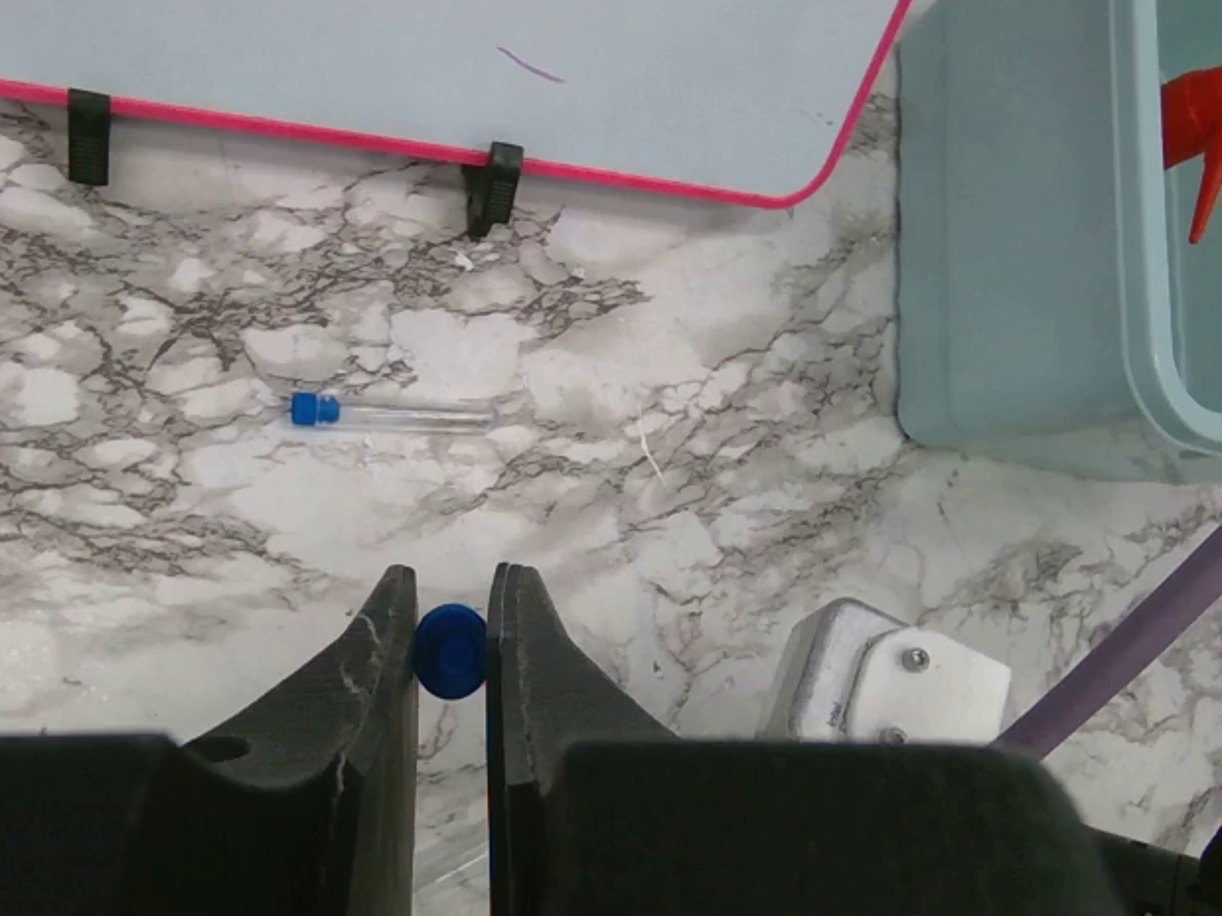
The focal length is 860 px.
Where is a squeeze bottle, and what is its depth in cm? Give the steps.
Pixel: (1207, 115)
Opposite edges: (1212, 68), (1212, 216)
Span in pixels = 216 - 68 = 148 px
Real span ≈ 6.1 cm
Depth = focal length * real span / span in pixels = 860 * 6.1 / 148 = 35.4 cm
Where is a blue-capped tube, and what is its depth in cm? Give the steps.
Pixel: (451, 654)
Opposite edges: (450, 603), (450, 699)
Span in pixels = 699 - 603 = 96 px
Real span ≈ 1.4 cm
Depth = focal length * real span / span in pixels = 860 * 1.4 / 96 = 12.5 cm
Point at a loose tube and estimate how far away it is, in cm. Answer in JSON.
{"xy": [383, 411], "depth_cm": 34.6}
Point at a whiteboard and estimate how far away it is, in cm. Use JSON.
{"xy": [314, 64], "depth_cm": 30.5}
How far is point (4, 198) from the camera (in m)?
0.304
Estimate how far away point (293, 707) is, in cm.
8.5
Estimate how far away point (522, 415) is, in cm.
36.8
